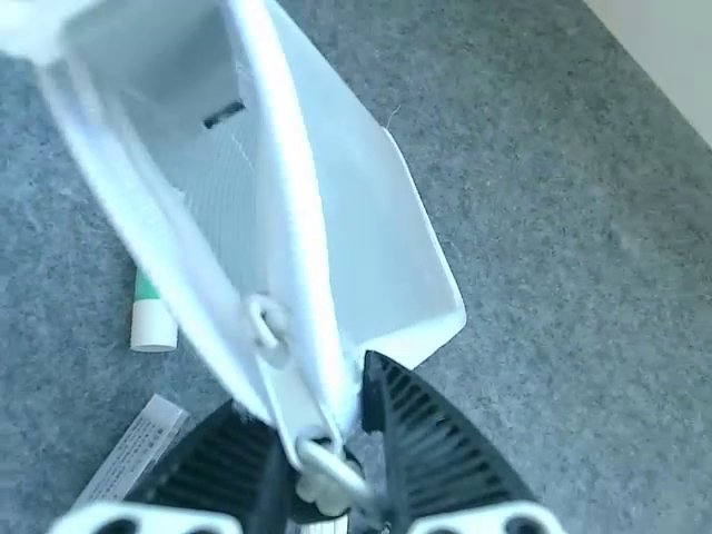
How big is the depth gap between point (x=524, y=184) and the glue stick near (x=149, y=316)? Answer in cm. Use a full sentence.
In this image, point (x=524, y=184) is behind the glue stick near (x=149, y=316) by roughly 9.4 centimeters.
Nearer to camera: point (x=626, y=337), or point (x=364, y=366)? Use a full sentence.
In this photo, of point (x=626, y=337) and point (x=364, y=366), the one closer to the camera is point (x=364, y=366).
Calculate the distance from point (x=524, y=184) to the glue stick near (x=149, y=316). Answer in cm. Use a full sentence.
Between point (x=524, y=184) and the glue stick near (x=149, y=316), the distance is 23.5 centimeters.
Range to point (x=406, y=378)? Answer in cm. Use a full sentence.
From where the picture was taken, point (x=406, y=378) is about 11.1 centimeters away.
